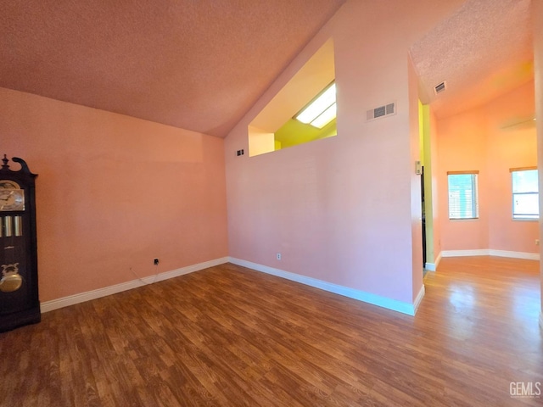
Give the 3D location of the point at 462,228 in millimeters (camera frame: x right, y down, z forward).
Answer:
(4362, 571, 4555)

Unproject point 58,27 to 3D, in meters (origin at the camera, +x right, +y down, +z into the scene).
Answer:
(-2.12, -1.75, 1.99)

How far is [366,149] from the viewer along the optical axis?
8.43ft

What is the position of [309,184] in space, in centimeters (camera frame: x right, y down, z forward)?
(60, -31, 320)

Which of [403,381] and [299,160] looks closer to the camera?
[403,381]

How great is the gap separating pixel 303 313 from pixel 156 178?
128 inches

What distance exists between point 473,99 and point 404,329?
15.6 feet

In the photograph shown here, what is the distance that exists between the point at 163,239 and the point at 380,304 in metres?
3.60

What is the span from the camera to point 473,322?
6.98ft

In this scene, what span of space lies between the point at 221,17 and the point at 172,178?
2.59m

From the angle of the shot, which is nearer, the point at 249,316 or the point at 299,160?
the point at 249,316

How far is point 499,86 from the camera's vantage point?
149 inches

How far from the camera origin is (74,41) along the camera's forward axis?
2.13 meters

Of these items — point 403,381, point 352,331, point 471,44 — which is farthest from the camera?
point 471,44

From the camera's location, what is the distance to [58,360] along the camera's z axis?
69.6 inches

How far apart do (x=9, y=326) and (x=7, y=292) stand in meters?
0.38

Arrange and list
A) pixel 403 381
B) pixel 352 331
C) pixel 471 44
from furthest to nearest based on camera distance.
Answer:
pixel 471 44
pixel 352 331
pixel 403 381

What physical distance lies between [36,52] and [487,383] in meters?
5.02

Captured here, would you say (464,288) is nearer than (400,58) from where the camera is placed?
No

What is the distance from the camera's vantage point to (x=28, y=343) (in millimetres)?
1996

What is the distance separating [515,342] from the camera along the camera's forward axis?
5.99 feet

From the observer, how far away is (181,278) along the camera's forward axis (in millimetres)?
3684

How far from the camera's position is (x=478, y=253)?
4539 mm
